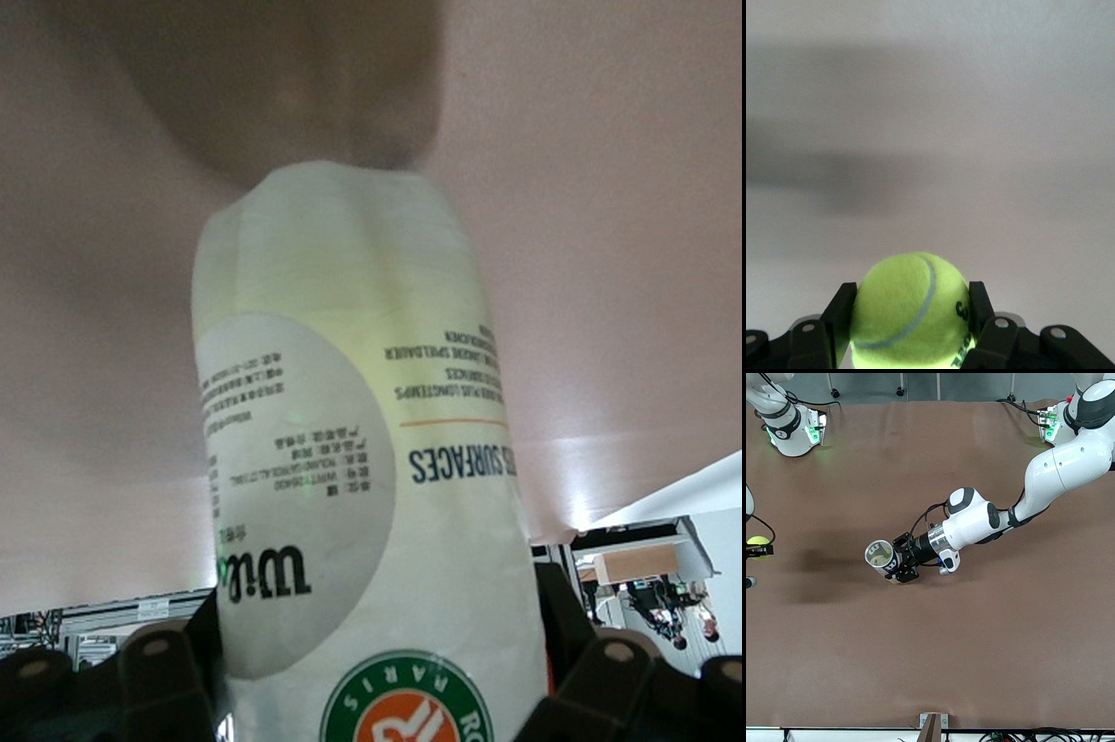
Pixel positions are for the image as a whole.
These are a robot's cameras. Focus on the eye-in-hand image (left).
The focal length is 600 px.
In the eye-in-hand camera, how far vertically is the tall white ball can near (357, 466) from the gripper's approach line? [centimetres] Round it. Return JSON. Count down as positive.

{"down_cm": -5}

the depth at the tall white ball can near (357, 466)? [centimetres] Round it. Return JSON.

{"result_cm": 12}

